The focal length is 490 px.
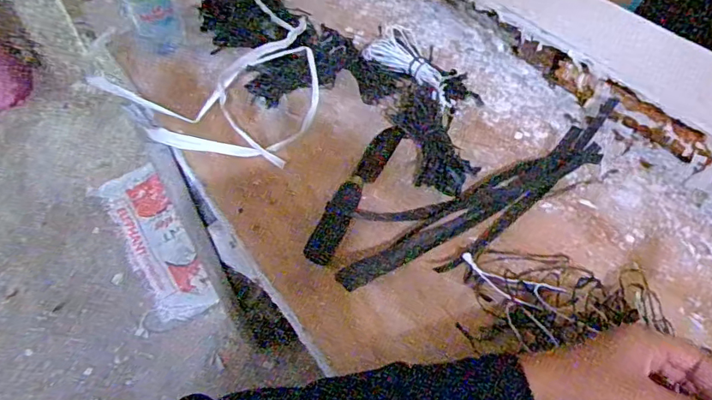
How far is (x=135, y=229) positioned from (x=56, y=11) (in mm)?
771

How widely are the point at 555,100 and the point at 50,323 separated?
1.281 metres

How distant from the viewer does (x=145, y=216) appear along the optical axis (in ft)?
4.526

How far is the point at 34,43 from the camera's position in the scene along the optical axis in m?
1.495

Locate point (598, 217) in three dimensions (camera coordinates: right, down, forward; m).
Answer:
(0.257, 0.019, 0.515)

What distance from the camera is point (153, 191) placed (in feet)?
4.582

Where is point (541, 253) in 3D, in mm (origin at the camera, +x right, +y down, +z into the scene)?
(184, 53, 480)

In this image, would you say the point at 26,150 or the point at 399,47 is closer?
the point at 399,47

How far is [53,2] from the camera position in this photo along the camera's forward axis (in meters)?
1.510

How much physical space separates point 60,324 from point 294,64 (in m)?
1.046

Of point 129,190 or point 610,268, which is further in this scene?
point 129,190

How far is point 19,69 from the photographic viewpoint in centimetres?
163.4

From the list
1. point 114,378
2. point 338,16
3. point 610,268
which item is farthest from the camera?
point 114,378

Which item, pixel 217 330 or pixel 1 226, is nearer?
pixel 217 330

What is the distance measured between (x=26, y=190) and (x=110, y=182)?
0.973 ft

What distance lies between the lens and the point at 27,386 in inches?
45.01

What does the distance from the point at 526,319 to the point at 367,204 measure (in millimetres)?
192

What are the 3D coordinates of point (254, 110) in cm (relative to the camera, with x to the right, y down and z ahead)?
(-12.5, -11.0, 59.8)

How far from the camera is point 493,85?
2.093ft

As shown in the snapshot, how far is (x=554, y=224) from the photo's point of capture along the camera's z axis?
50.4 cm

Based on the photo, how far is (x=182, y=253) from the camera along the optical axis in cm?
130.1

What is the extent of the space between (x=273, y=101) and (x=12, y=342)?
41.67 inches

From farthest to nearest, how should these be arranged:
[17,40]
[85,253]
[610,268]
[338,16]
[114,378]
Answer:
[17,40], [85,253], [114,378], [338,16], [610,268]
